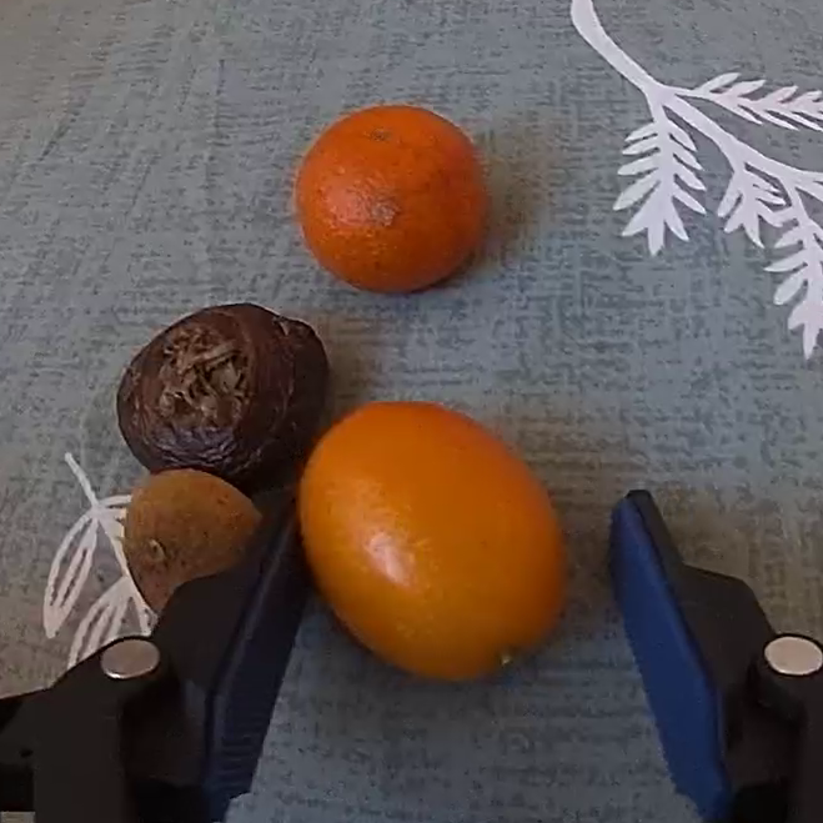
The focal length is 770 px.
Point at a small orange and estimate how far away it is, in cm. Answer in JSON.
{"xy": [432, 536], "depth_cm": 10.1}
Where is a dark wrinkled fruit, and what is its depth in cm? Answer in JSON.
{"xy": [224, 395], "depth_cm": 12.8}
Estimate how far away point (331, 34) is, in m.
0.227
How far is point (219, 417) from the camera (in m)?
0.127
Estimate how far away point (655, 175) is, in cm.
17.5
